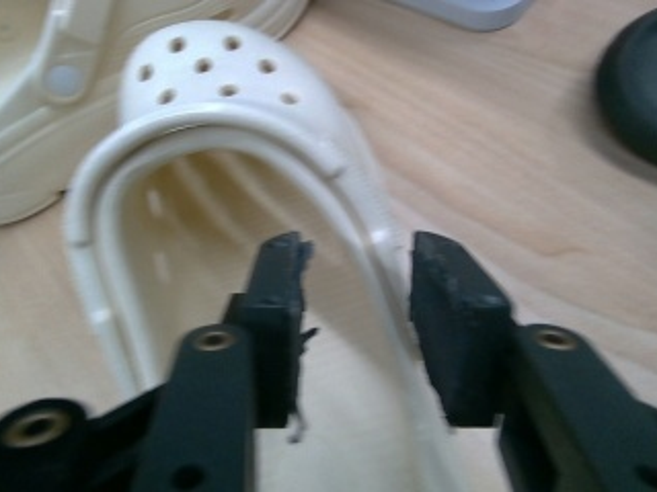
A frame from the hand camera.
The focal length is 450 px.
The camera's distance to pixel <423, 83> comes out to 24.6 cm.
The camera is separated from pixel <331, 437> by 17.1 cm.
Measured from the camera, the closer of pixel <286, 99> and pixel <224, 271> is pixel <286, 99>.
